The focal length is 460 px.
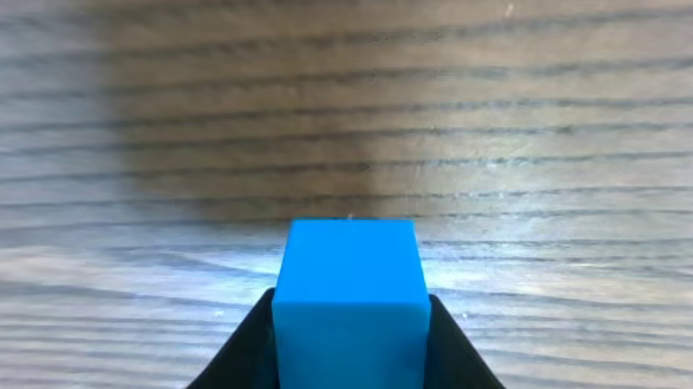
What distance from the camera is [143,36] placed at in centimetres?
10.0

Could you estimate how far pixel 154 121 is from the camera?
0.107 metres

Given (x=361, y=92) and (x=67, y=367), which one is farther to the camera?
(x=67, y=367)

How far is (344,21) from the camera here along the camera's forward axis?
0.325ft

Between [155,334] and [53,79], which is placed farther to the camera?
[155,334]

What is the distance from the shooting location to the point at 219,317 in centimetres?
13.2

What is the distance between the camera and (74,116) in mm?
106

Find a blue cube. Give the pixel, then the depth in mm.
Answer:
(352, 298), 77 mm

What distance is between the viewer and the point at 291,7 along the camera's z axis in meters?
0.098

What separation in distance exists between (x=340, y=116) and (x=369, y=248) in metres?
0.034

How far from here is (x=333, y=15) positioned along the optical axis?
99mm

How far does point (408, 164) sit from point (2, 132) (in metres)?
0.098

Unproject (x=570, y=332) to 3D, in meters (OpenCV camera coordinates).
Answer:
(0.068, 0.042, 0.138)

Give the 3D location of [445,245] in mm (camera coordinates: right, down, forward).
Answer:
(27, 14, 123)

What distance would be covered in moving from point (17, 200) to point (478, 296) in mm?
125

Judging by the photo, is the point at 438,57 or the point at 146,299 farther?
the point at 146,299

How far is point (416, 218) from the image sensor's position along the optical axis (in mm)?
119

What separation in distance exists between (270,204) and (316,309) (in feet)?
0.148
